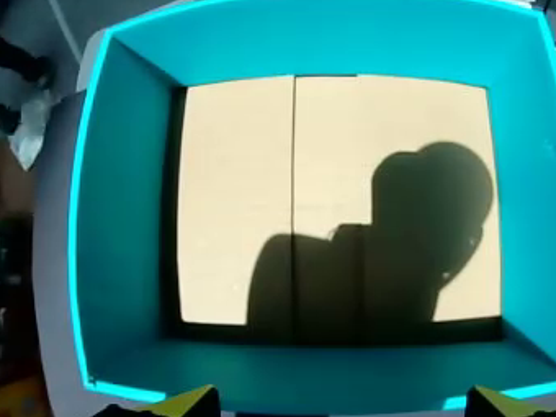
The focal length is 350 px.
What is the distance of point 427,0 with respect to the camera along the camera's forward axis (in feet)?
0.70

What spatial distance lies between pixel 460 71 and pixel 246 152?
0.778 ft

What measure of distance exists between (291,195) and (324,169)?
41 mm

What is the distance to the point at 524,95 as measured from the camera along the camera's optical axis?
0.24 meters

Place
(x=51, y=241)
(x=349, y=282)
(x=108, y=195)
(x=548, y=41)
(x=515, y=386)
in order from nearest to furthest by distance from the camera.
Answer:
(x=515, y=386), (x=548, y=41), (x=108, y=195), (x=349, y=282), (x=51, y=241)

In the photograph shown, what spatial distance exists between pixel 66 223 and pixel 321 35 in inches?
14.82

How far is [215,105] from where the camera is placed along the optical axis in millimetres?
371

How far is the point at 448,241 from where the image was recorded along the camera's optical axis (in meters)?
0.31

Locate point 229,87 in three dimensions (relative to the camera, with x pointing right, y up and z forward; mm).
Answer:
(-57, 135, 370)

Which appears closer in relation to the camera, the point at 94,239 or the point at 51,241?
the point at 94,239

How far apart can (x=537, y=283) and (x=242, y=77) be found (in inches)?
13.89

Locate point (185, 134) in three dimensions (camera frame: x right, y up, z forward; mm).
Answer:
(-104, 83, 373)

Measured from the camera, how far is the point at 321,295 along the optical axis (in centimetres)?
32.2

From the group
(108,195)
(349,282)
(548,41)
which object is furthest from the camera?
(349,282)

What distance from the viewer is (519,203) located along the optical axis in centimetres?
25.9

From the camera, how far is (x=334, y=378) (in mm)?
231

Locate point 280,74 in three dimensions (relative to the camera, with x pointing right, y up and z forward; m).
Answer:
(-0.002, 0.145, 0.356)

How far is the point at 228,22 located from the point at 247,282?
0.24m

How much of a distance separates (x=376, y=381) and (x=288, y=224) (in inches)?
6.75

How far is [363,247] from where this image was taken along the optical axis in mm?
322

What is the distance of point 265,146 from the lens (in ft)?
1.16

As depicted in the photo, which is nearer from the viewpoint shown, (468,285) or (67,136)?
(468,285)
